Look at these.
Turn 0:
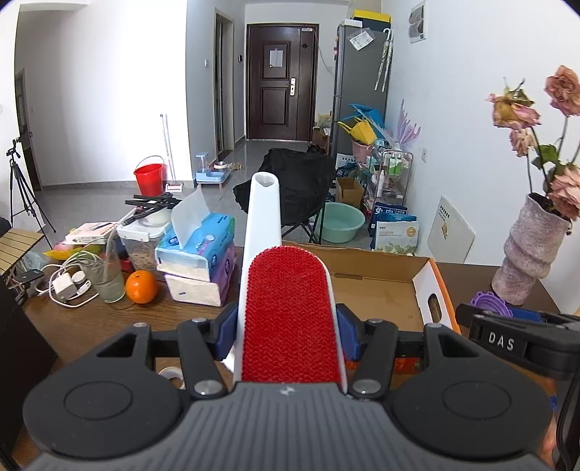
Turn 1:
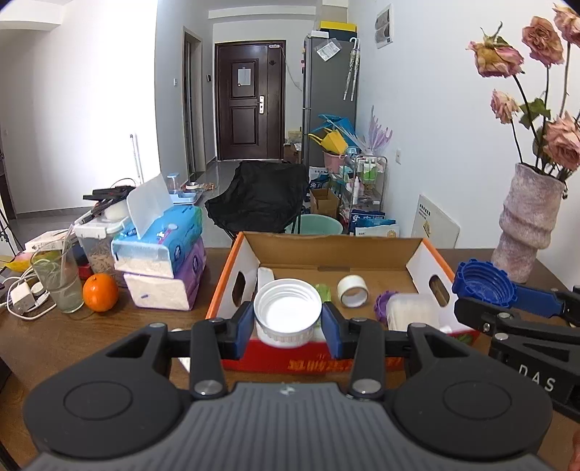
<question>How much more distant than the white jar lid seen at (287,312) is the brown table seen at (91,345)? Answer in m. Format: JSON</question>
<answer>{"answer_m": 0.15}</answer>
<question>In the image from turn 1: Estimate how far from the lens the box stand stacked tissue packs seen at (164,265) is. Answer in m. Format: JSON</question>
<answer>{"answer_m": 0.34}</answer>
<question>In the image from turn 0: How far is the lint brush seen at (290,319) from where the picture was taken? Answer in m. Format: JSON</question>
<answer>{"answer_m": 0.13}</answer>
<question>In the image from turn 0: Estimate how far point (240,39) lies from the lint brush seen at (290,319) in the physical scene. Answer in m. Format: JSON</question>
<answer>{"answer_m": 4.70}</answer>
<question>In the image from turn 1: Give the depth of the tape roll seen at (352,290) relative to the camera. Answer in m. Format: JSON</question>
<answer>{"answer_m": 0.40}</answer>
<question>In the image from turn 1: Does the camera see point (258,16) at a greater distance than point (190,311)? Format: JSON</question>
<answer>{"answer": true}</answer>
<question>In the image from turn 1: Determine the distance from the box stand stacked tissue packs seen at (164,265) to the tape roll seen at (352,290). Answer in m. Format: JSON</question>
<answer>{"answer_m": 0.28}</answer>
